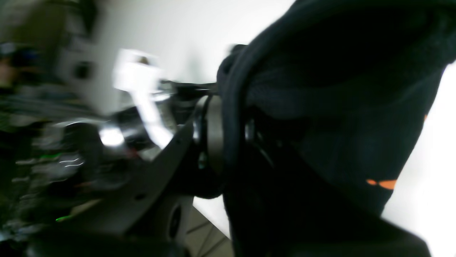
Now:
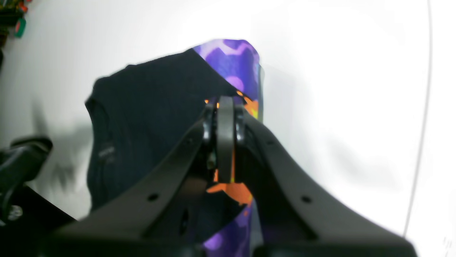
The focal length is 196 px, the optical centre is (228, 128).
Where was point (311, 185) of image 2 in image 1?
on the gripper
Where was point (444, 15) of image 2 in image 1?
out of view
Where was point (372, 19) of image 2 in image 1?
out of view
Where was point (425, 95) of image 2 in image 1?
out of view
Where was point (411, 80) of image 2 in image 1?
out of view
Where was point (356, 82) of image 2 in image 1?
out of view
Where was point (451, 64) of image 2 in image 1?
out of view
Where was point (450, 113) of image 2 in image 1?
out of view
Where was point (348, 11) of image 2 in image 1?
out of view
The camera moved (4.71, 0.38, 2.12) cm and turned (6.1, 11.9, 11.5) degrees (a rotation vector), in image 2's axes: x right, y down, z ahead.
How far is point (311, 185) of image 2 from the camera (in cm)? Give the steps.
Match in image 1: it moves with the camera, so can't triangulate
Depth ≈ 6.4 cm
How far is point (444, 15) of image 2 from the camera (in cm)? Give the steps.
Match in image 1: out of view, so can't triangulate
Depth ≈ 13.4 cm
